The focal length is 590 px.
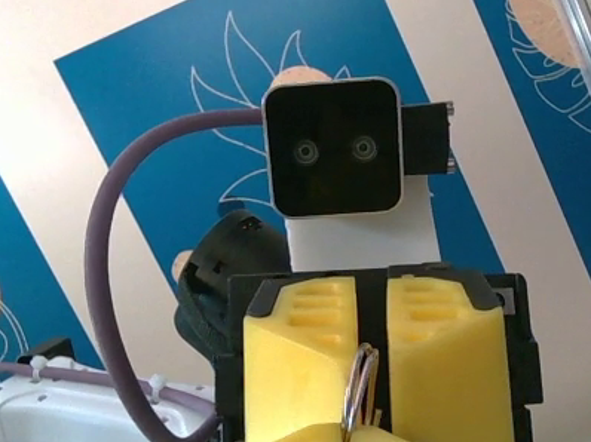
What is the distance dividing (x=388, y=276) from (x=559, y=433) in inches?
30.21

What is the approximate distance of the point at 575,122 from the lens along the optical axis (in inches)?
30.44

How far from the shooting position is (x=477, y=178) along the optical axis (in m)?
0.77

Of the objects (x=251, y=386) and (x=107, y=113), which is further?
(x=107, y=113)

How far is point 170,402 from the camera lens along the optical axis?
336 millimetres

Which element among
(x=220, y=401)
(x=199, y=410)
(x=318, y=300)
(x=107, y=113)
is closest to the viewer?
(x=318, y=300)

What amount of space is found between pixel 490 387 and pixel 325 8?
28.14 inches

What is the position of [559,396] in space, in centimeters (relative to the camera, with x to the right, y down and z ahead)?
(37.5, 25.0, 79.2)

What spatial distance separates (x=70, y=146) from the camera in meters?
0.76

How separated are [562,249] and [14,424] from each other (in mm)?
690

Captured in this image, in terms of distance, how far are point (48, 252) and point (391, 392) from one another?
738 mm

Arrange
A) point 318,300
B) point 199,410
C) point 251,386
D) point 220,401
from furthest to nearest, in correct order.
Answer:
point 199,410 → point 220,401 → point 318,300 → point 251,386

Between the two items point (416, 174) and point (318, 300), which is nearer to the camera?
point (318, 300)

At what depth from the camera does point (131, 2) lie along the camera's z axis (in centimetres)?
75.0

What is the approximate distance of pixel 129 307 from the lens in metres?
0.77

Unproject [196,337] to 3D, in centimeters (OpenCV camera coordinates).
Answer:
(-4.9, 5.9, 29.7)

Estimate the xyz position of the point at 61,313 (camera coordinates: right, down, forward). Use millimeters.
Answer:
(-298, 119, 764)

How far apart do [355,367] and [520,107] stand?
0.75m

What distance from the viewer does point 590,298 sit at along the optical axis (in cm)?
78.6

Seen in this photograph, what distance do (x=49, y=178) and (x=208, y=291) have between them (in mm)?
561

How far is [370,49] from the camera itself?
76.2 centimetres

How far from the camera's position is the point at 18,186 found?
75.5cm
